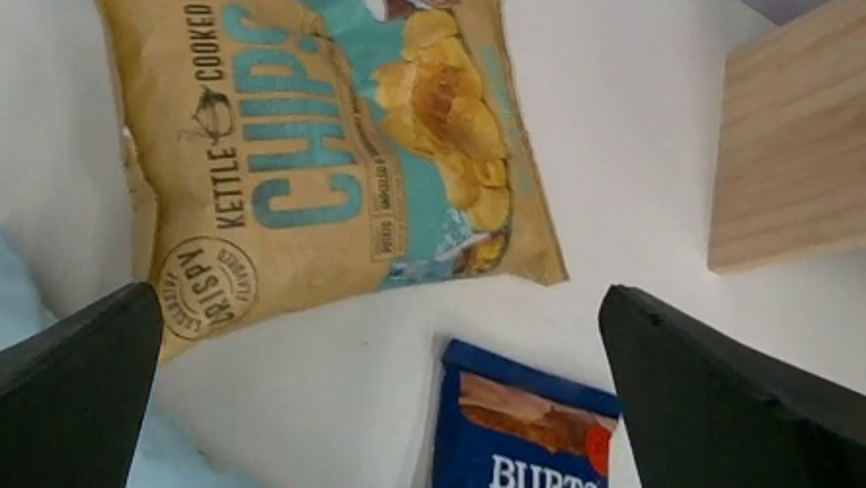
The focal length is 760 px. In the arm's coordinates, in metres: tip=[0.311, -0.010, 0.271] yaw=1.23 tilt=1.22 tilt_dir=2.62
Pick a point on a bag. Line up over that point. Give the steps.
Bag: at (324, 143)
Spot straight below the gripper: (149, 391)
Error right in the image ~ 0.053 m
Error up in the image ~ 0.110 m
Image right, in the arm's axes = (cos(yaw), sin(yaw)) = (cos(1.23), sin(1.23)) = (0.334, 0.942)
Image up, in the arm's axes = (-sin(yaw), cos(yaw)) = (-0.942, 0.334)
Move = error right * image right + error up * image up = 0.053 * (0.334, 0.942) + 0.110 * (-0.942, 0.334) = (-0.086, 0.087) m
New position = tip + move = (0.311, -0.010) + (-0.086, 0.087) = (0.225, 0.077) m
Length of the move = sqrt((-0.086)**2 + 0.087**2) = 0.122 m
Lined up to begin with (within 0.02 m)? 0.122 >= 0.02, so no
